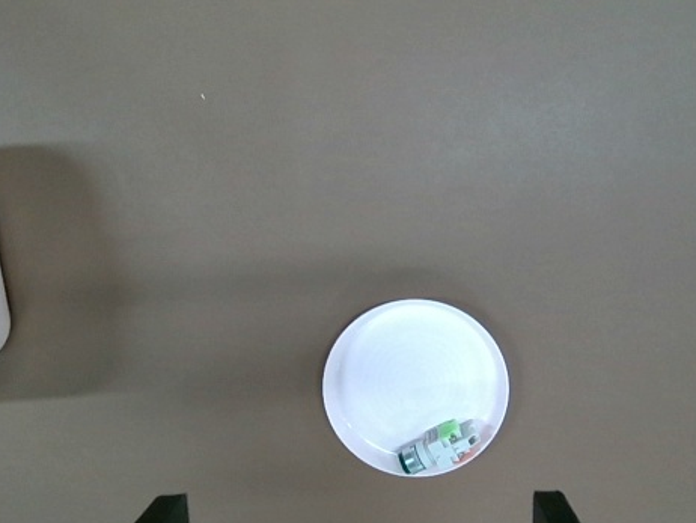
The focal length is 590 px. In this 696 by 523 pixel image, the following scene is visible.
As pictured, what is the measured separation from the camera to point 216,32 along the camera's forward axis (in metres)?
0.568

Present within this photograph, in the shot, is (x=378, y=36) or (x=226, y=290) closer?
(x=378, y=36)

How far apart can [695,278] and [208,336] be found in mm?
489

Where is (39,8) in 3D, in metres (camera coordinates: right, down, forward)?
(-0.289, -0.238, 0.586)

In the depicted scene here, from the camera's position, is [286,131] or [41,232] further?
[41,232]

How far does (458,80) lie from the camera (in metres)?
0.546

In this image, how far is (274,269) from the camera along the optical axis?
0.590 meters

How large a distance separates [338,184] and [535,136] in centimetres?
19.3

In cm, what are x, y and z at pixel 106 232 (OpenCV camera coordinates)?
(-24.0, -2.8, 60.6)

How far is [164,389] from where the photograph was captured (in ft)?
2.032

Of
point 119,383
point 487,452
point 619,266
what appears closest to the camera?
point 619,266

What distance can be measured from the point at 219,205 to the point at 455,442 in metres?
0.327

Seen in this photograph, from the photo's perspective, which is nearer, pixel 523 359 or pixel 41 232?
pixel 523 359

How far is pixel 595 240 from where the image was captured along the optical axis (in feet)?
1.796

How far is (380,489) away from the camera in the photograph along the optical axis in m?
0.605

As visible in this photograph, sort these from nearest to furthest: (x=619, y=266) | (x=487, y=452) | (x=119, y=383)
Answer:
(x=619, y=266), (x=487, y=452), (x=119, y=383)

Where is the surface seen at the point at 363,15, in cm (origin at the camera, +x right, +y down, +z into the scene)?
(1.6, -22.6, 55.0)

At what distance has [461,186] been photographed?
557mm

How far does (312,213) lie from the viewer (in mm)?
578

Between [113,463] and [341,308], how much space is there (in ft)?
0.992

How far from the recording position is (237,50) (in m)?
0.568

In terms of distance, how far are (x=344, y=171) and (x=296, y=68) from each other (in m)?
0.105

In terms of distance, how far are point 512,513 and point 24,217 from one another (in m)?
0.586
